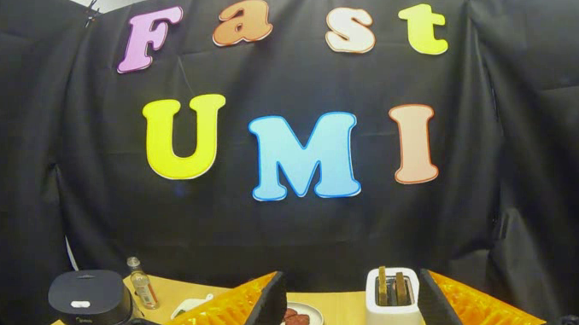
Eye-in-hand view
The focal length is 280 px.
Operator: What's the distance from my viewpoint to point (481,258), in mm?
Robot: 739 millimeters.
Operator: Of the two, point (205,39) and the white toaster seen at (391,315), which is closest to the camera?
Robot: The white toaster seen at (391,315).
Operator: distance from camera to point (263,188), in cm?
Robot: 88.6 centimeters.
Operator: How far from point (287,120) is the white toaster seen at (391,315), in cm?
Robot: 70.6 centimeters.
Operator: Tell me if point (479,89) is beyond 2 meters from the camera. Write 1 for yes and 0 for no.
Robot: 0
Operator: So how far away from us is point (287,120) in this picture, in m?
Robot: 0.893 meters.
